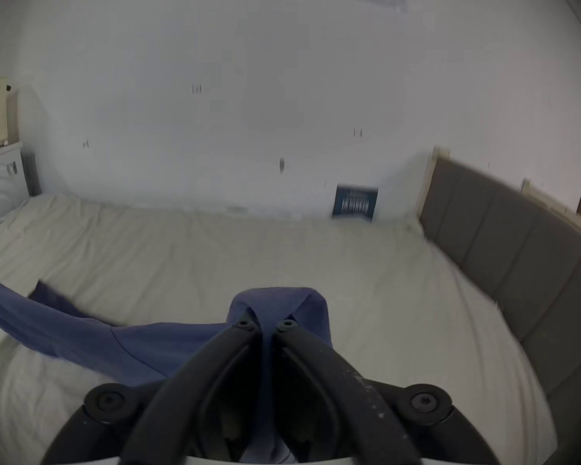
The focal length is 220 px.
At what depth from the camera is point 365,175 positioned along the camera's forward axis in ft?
2.703

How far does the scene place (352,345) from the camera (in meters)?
0.354

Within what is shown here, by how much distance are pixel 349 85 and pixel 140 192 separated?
38.21 inches

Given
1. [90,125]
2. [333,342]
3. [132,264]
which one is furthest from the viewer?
[90,125]

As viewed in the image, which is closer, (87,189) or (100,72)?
(100,72)

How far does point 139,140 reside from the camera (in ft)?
2.371

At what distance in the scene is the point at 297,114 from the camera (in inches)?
28.09

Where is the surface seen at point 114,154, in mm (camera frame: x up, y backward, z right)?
(336, -742, -788)

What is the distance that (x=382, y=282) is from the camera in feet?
1.667

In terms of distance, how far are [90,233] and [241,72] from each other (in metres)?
0.763

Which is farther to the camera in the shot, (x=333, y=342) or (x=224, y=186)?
(x=224, y=186)

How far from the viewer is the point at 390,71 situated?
2.048ft

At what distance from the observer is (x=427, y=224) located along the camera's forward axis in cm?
72.9

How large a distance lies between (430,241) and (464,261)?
18.9cm

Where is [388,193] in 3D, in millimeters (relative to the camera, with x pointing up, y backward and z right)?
(156, -860, 411)

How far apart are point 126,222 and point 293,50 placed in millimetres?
840

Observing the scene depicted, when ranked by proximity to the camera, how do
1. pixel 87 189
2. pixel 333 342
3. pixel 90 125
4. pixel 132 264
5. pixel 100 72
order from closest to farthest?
1. pixel 333 342
2. pixel 132 264
3. pixel 100 72
4. pixel 90 125
5. pixel 87 189

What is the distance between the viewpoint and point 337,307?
1.429 feet

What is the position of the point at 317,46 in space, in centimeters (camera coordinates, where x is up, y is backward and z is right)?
(64.0, -58.9, 10.8)

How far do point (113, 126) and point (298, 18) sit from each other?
2.893ft

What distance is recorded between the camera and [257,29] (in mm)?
548

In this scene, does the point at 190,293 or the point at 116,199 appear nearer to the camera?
the point at 190,293

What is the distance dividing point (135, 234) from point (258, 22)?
839 millimetres
